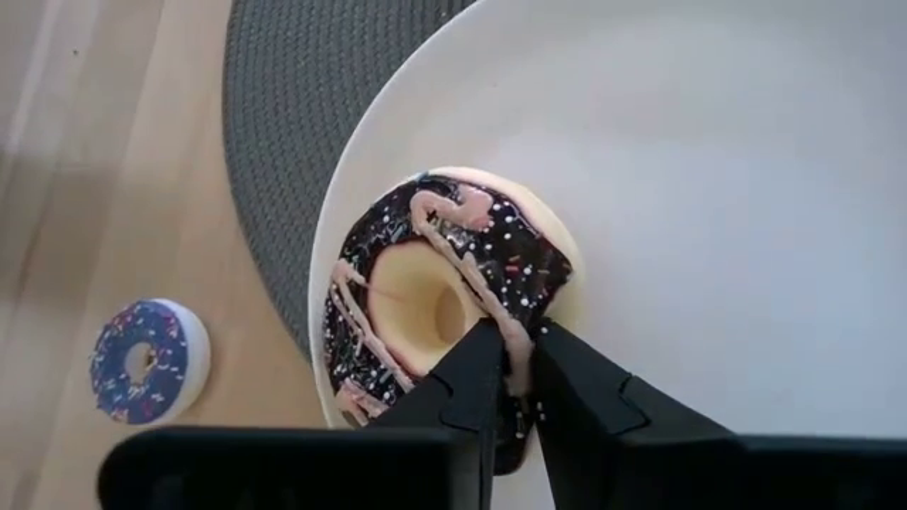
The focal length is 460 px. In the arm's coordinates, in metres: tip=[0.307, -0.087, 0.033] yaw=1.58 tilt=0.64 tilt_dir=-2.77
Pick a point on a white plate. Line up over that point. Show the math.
White plate: pixel (737, 169)
Going straight down, the gripper lands at: (515, 345)
Offset right in the image ~ 0.063 m
Offset up in the image ~ 0.046 m
Image right, in the arm's axes = (cos(yaw), sin(yaw)) = (cos(1.58), sin(1.58)) = (-0.009, 1.000)
Image up, in the arm's axes = (-sin(yaw), cos(yaw)) = (-1.000, -0.009)
Move = offset right * image right + offset up * image up = 0.063 * (-0.009, 1.000) + 0.046 * (-1.000, -0.009) = (-0.047, 0.063) m
Target = tip + move = (0.307, -0.087) + (-0.047, 0.063) = (0.260, -0.024) m
Length of the move = sqrt((-0.047)**2 + 0.063**2) = 0.079 m
Lined up to begin with (within 0.02 m)? 0.079 >= 0.02, so no
